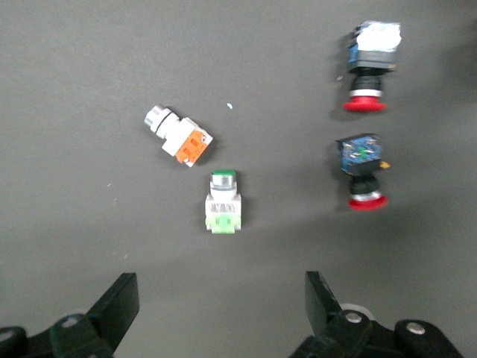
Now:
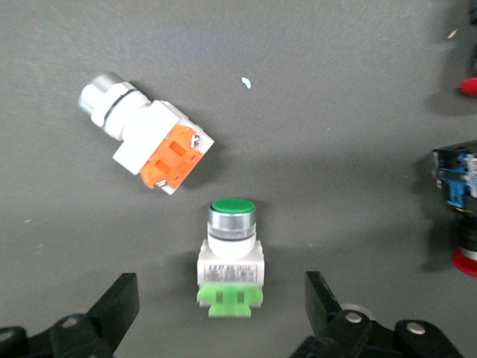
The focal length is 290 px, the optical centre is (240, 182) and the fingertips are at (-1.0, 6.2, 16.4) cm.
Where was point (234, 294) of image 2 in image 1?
[225, 220]
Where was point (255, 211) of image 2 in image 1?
[236, 175]
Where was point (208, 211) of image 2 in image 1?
[210, 176]
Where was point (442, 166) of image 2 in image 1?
[339, 149]
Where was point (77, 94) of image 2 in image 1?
[139, 114]
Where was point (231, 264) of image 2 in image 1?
[223, 203]
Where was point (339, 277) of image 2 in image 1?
[286, 215]
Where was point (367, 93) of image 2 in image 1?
[296, 110]
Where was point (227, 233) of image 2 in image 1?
[221, 186]
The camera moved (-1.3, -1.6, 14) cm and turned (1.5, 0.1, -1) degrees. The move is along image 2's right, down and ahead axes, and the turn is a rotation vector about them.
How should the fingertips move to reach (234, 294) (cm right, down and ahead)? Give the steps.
Match in image 1: (225, 220)
Lens distortion: small
Corrected for the turn = (225, 220) rotated by (-1.5, -0.1, 1) degrees = (224, 227)
Parallax in y = 227 − 294 = -67 px
Pixels from centre = 227 − 182 = 45 px
Depth = (focal length × move down − pixels from centre × move ahead) ÷ parallax = (290 × (-1.6) − 45 × 14) ÷ (-67) = (-464 − 630) ÷ (-67) = -1094 ÷ (-67) = 16.3 cm
Right of the camera = (x − centre x) × depth ÷ focal length = (234 − 240) × 16.3 ÷ 290 = -0.3 cm
Down from the camera = (y − centre y) × depth ÷ focal length = (294 − 182) × 16.3 ÷ 290 = 6.3 cm
From the fingertips = (right, down, depth) − fingertips = (-0.3, 6.3, 16.3) − (-1.0, 6.2, 16.4) = (0.7, 0.1, -0.1) cm
Between the fingers? yes
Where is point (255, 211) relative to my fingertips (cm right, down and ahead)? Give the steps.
Match in image 1: (236, 175)
Lens distortion: small
Corrected for the turn = (236, 175) rotated by (-1.5, -0.1, 1) degrees = (236, 183)
Parallax in y = 183 − 211 = -28 px
Pixels from centre = 183 − 182 = 1 px
Depth = (focal length × move down − pixels from centre × move ahead) ÷ parallax = (290 × (-1.6) − 1 × 14) ÷ (-28) = (-464 − 14) ÷ (-28) = -478 ÷ (-28) = 17.1 cm
Right of the camera = (x − centre x) × depth ÷ focal length = (255 − 240) × 17.1 ÷ 290 = 0.9 cm
Down from the camera = (y − centre y) × depth ÷ focal length = (211 − 182) × 17.1 ÷ 290 = 1.7 cm
From the fingertips = (right, down, depth) − fingertips = (0.9, 1.7, 17.1) − (-1.0, 6.2, 16.4) = (1.9, -4.5, 0.7) cm
Between the fingers? no
